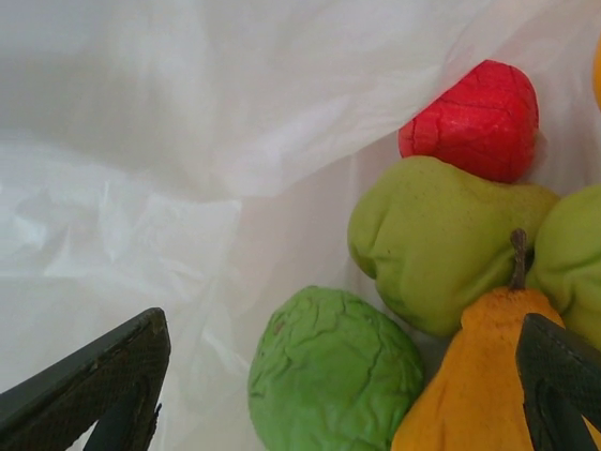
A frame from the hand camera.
If this photo were rotated 180 degrees, which side would the wrinkled green fruit at pixel [430, 230] be on, right or left? left
If the picture stays fixed, which way must the frame move to put the red fruit at pixel [479, 129] in the centre, right or left? right
To slide the red fruit at pixel [479, 129] toward the centre of the photo, which side of it should I push, left or right? right
